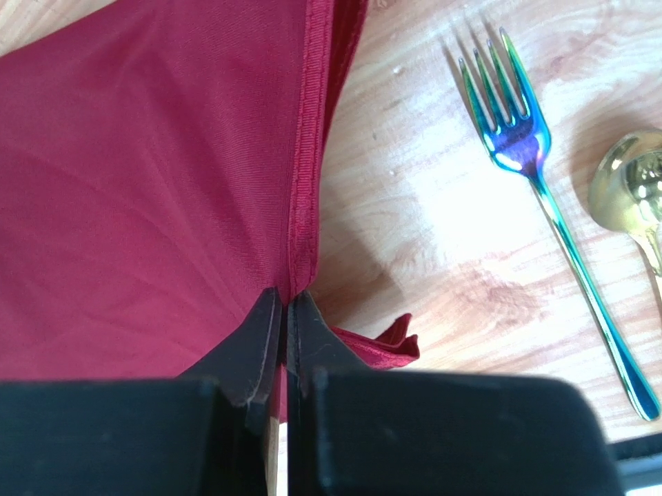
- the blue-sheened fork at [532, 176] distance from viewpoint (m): 0.197
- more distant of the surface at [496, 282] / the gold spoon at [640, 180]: surface at [496, 282]
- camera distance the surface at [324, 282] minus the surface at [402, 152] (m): 0.032
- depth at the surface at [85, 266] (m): 0.238
